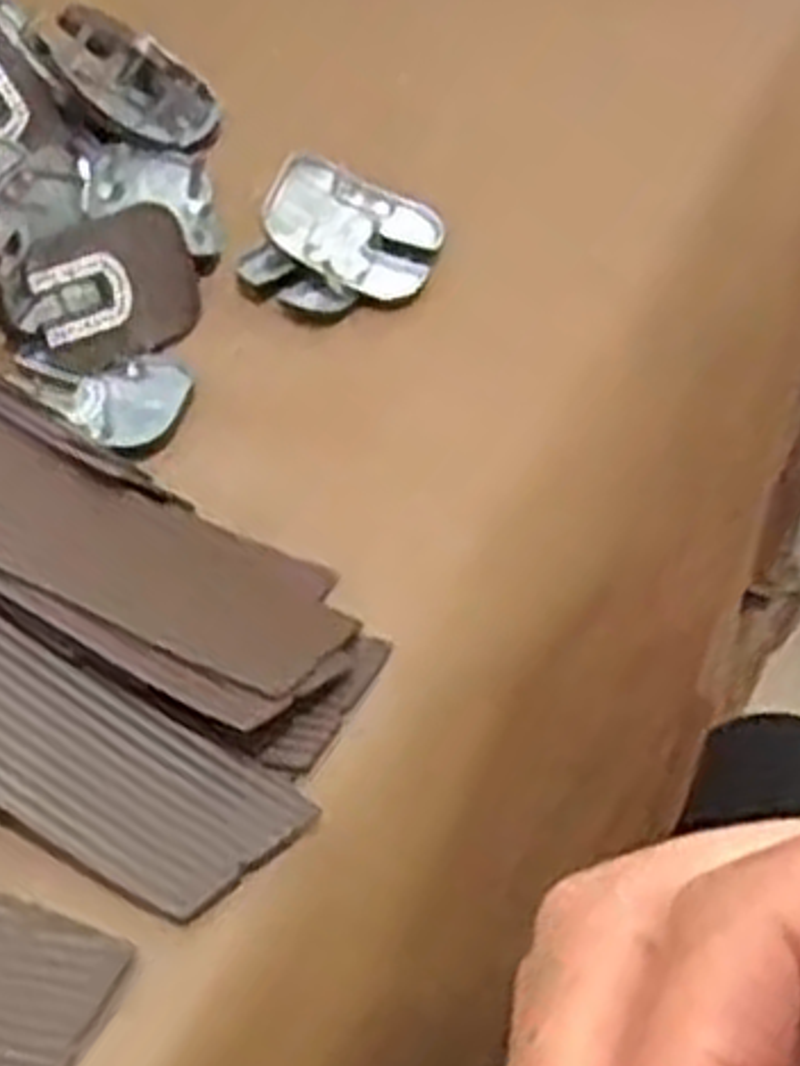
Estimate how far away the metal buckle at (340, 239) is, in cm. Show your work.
Endpoints: (260, 206), (430, 279)
True span ≈ 4.2 cm
Span in pixels = √((430 - 260)² + (279 - 206)²) = 185 px
Focal length ≈ 1580 px
Depth = focal length × true span / span in pixels = 1580 × 4.2 / 185 = 35.9 cm
